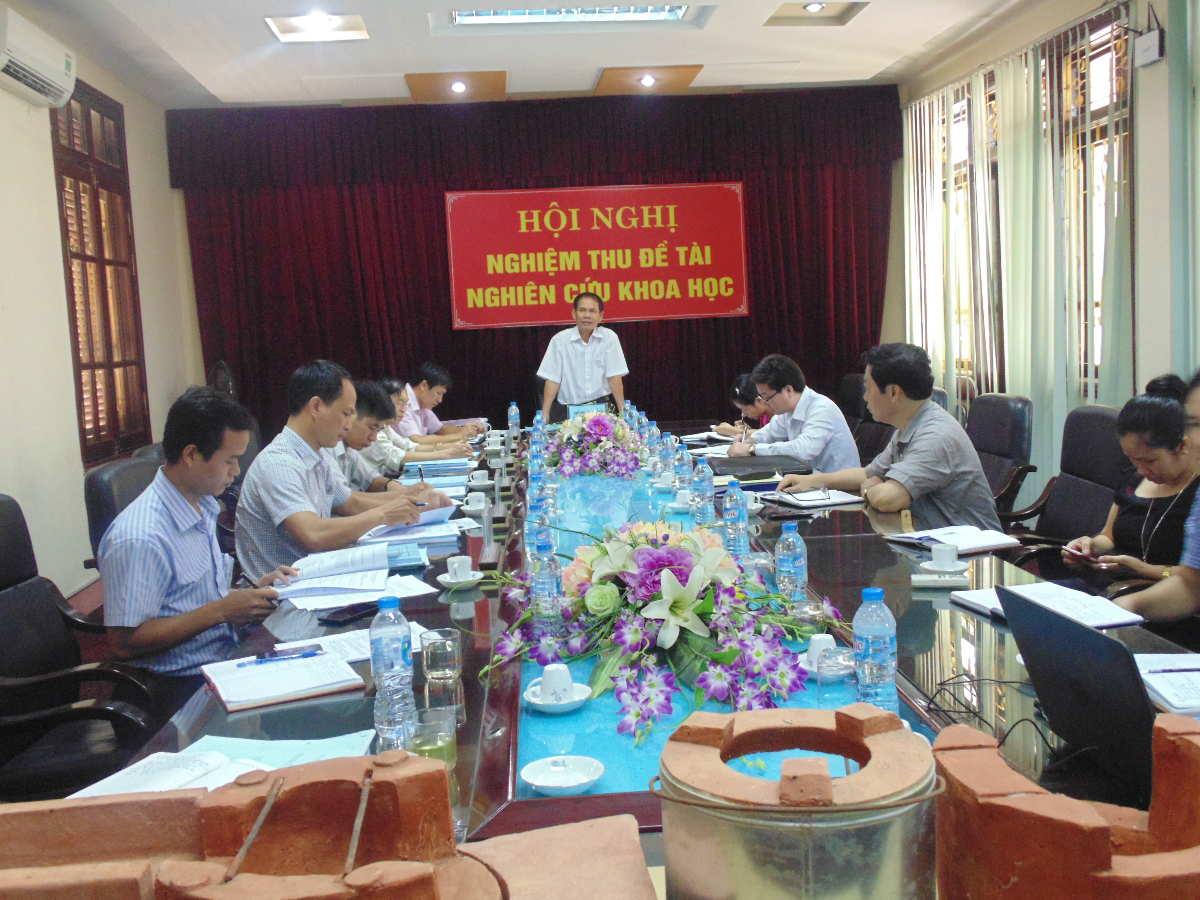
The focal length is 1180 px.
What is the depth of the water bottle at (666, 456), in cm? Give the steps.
Edge pixels: (665, 432), (663, 476)
True size ≈ 17.9 cm
Size in the image = sqrt((665 - 663)^2 + (476 - 432)^2) = 44 px
Distance = focal length * true size / size in the image = 1180 * 17.9 / 44 = 480.0 cm
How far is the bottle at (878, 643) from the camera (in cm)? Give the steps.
Edge pixels: (873, 586), (878, 706)
True size ≈ 18.2 cm
Size in the image = sqrt((878 - 873)^2 + (706 - 586)^2) = 120 px
Distance = focal length * true size / size in the image = 1180 * 18.2 / 120 = 179.0 cm
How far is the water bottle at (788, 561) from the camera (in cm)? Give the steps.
Edge pixels: (789, 521), (792, 600)
True size ≈ 16.3 cm
Size in the image = sqrt((792 - 789)^2 + (600 - 521)^2) = 79 px
Distance = focal length * true size / size in the image = 1180 * 16.3 / 79 = 243.5 cm
